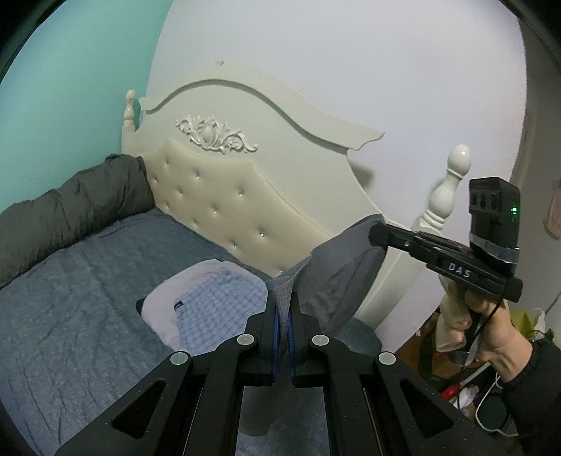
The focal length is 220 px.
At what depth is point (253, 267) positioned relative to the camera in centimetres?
72.3

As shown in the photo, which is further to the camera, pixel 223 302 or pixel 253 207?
pixel 253 207

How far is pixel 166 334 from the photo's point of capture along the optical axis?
1.280 feet

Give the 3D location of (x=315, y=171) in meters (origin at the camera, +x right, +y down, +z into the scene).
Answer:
(0.084, -0.165, 0.510)

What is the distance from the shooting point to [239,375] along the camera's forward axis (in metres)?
0.067

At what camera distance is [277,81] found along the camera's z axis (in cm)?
43.6

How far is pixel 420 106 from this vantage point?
392 mm

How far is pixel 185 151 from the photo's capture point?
67.8 cm

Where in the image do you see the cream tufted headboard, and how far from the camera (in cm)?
(224, 203), 67.2 cm

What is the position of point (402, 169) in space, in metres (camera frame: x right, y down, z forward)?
(0.322, -0.182, 0.488)

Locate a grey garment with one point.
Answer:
(336,276)

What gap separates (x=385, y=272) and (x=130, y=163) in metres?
1.042

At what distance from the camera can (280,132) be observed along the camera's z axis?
506mm

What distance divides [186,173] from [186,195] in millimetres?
89

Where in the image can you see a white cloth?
(160, 306)

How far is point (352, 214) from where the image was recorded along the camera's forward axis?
1.669ft

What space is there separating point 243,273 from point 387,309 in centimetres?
41.7

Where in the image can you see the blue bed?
(77, 301)

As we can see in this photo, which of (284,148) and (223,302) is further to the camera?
(284,148)

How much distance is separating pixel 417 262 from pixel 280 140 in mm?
461

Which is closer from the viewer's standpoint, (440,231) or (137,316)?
(440,231)
